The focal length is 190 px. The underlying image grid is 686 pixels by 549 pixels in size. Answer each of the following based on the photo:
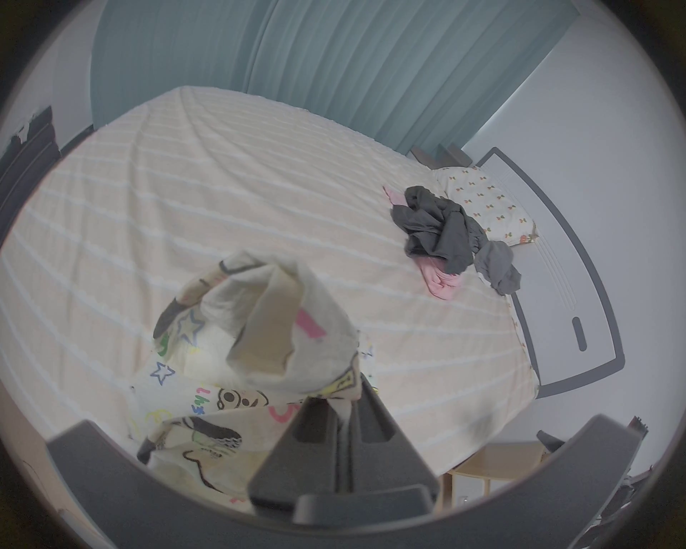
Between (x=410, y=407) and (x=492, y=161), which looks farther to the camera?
(x=492, y=161)

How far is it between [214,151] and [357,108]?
1135 mm

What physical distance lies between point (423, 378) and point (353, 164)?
0.71 meters

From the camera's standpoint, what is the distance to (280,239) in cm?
33.3

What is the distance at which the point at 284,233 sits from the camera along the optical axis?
1.129 ft

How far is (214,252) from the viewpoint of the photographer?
26.5 cm

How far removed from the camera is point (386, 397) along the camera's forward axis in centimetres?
26.9

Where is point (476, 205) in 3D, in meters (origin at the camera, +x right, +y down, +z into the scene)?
(0.725, -0.371, 0.827)

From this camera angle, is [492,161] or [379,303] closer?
[379,303]

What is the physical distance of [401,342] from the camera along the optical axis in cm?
33.7

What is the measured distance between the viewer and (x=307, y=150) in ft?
1.81

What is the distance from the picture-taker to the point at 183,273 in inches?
8.84

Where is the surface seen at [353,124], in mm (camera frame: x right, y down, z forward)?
(85, -1087, 1111)

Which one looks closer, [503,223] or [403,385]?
[403,385]

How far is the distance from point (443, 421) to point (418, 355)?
0.516 ft

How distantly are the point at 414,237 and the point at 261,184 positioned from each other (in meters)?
0.41

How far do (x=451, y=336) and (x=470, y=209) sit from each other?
2.476ft

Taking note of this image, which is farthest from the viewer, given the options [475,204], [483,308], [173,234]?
[475,204]

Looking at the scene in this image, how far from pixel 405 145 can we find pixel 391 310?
1.55m

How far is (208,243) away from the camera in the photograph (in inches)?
10.47

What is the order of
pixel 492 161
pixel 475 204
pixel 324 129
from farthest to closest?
1. pixel 492 161
2. pixel 475 204
3. pixel 324 129

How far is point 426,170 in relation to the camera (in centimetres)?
102.7

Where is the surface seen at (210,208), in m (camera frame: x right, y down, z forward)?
(-0.252, -0.127, 0.297)
